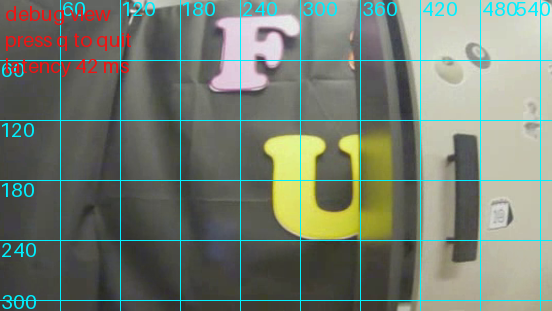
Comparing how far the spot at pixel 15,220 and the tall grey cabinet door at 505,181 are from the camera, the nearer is the tall grey cabinet door at 505,181.
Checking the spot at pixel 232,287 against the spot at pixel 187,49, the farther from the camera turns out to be the spot at pixel 187,49.
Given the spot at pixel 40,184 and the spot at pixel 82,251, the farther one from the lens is the spot at pixel 82,251.
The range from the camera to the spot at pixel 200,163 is 975 millimetres.
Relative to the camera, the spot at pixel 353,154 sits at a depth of 931 millimetres.
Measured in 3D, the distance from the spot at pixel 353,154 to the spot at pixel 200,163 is 456 millimetres.
